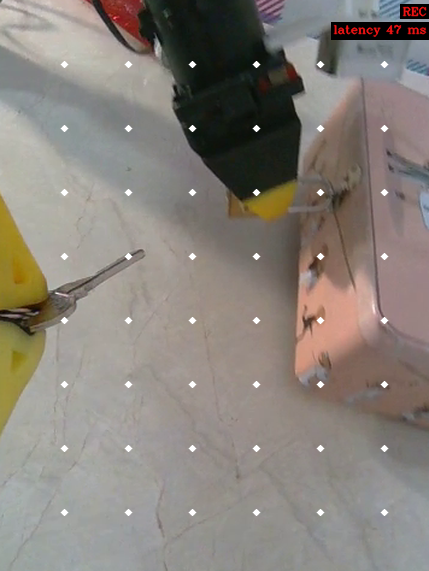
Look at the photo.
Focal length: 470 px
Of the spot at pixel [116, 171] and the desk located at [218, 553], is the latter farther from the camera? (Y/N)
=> N
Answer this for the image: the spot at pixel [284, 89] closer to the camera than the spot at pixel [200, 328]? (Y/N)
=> Y
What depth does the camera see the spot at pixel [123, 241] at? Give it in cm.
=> 36.0 centimetres
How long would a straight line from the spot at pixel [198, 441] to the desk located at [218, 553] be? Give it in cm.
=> 6.2 centimetres
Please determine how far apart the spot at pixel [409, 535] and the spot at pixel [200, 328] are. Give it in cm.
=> 18.4 centimetres
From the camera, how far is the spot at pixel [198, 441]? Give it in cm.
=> 28.2 centimetres
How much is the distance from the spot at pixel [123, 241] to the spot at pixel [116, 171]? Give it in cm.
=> 7.9 centimetres
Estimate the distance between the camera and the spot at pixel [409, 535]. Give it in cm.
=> 28.4 centimetres
